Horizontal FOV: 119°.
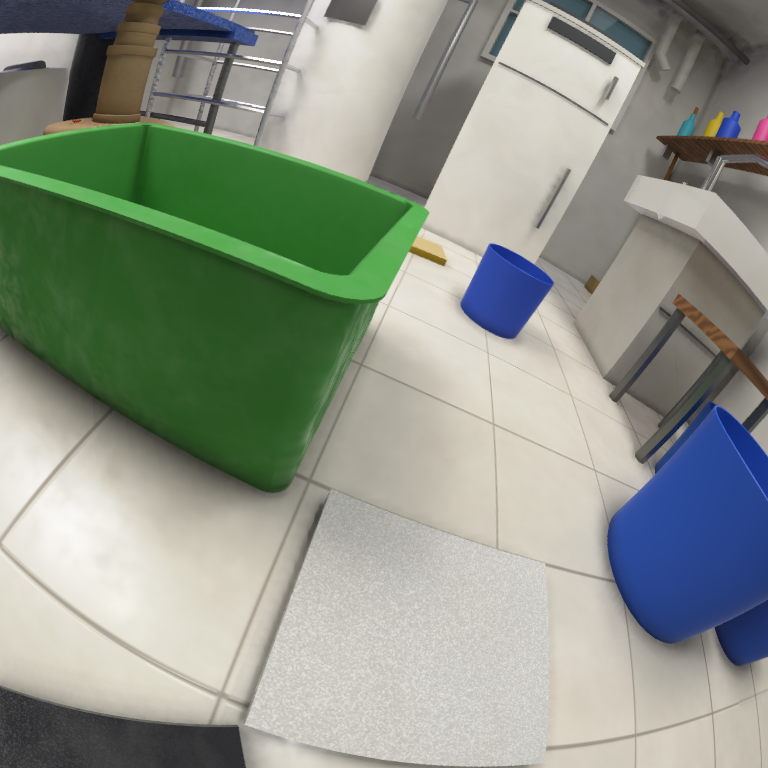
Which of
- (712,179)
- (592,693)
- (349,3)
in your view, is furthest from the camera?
(349,3)

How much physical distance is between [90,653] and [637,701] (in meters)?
0.749

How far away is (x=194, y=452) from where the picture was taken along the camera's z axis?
0.427 m

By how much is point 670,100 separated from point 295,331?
11.880 feet

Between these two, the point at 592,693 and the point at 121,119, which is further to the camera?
the point at 121,119

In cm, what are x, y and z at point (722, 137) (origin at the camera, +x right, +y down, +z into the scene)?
(193.9, -141.2, 113.8)

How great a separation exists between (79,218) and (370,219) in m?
0.534

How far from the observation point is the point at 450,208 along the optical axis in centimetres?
174.6

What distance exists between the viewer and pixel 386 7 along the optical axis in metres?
1.206

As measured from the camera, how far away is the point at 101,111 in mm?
691

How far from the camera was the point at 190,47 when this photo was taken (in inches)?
77.18

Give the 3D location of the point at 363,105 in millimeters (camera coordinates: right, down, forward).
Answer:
(-111, -1505, 1613)

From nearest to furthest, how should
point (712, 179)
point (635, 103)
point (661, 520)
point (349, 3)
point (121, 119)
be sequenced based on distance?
1. point (661, 520)
2. point (121, 119)
3. point (712, 179)
4. point (349, 3)
5. point (635, 103)

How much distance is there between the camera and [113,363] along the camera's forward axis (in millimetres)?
368

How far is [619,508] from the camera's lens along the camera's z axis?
2.282 ft

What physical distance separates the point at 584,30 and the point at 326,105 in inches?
55.69

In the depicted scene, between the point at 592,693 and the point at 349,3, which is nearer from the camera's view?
the point at 592,693

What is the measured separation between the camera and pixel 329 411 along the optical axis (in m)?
0.599

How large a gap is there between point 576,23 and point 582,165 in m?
0.791

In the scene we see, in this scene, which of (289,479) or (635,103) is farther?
(635,103)

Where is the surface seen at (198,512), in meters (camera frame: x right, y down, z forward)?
(-0.221, 0.153, 0.386)

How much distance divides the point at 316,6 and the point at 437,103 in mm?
1304

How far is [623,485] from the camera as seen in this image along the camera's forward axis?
771 mm
